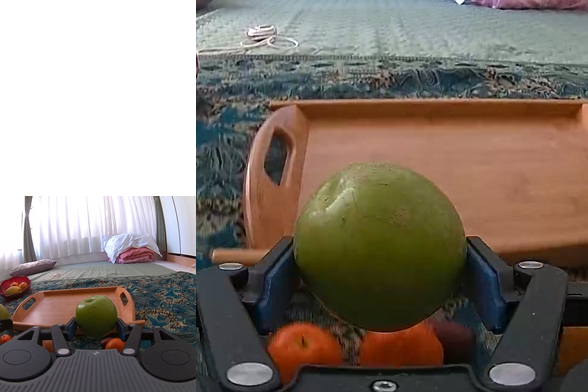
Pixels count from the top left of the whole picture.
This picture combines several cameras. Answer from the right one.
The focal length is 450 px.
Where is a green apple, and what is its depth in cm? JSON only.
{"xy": [381, 244], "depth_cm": 12.0}
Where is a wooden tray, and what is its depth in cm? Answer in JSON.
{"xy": [506, 172], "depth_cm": 37.2}
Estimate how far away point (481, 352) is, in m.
0.208
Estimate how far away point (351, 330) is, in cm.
22.6
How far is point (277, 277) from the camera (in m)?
0.109
